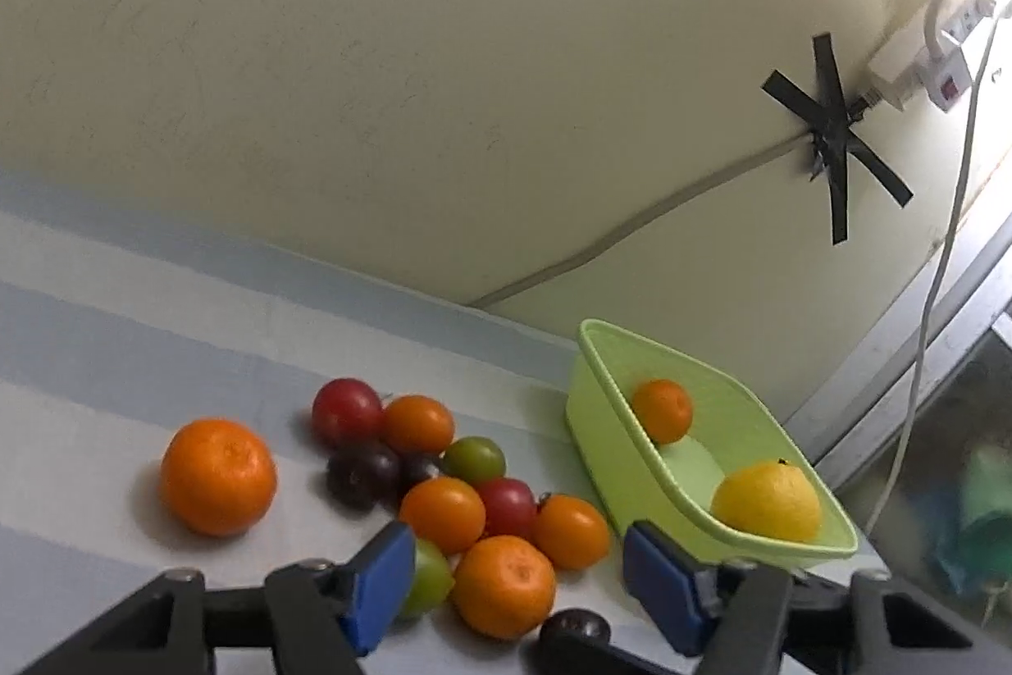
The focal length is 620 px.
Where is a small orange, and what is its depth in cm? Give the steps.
Position in the image: (663, 404)
Edge pixels: (648, 382), (681, 438)
Size in the image = sqrt((681 - 648)^2 + (438 - 382)^2) = 65 px
True size: about 4.2 cm
Depth = focal length * true size / size in the image = 620 * 4.2 / 65 = 40.1 cm
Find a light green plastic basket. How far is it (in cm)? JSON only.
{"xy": [667, 486], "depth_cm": 26.4}
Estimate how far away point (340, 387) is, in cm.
24.2
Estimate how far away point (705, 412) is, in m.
0.449
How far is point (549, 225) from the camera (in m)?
0.424
